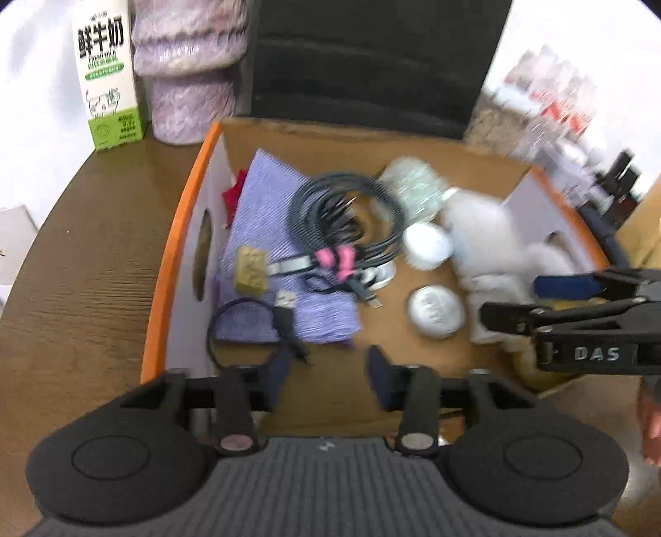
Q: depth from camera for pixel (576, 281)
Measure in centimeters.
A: Its depth is about 16.9 centimeters.
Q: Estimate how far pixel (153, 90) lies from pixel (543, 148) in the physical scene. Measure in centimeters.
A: About 56.8 centimeters.
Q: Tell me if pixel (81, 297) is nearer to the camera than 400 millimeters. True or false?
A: true
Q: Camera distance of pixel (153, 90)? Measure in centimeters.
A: Roughly 26.2 centimeters from the viewpoint.
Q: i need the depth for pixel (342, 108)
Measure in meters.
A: 0.305 meters.
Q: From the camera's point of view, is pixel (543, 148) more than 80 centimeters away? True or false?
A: false
